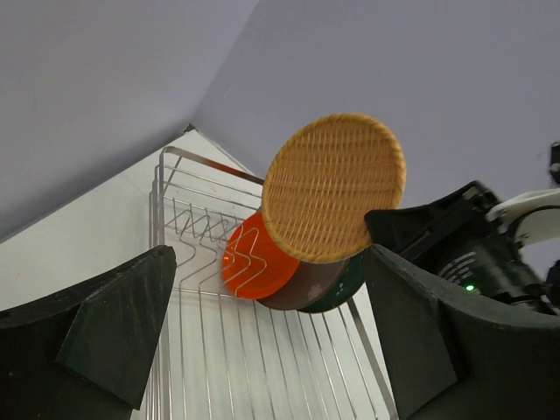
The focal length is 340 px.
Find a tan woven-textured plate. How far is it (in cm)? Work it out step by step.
Pixel: (341, 168)
Endpoints: (284, 250), (381, 122)
Size in the image = sqrt((381 - 284)^2 + (250 - 122)^2) = 161 px
Real size ≈ 17.3 cm
Depth = focal length * real size / size in the image = 340 * 17.3 / 161 = 36.5 cm
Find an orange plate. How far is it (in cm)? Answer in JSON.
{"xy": [251, 277], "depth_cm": 50.7}
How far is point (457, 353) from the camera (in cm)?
7.3
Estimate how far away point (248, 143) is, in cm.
80.3
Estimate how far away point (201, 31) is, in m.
0.53
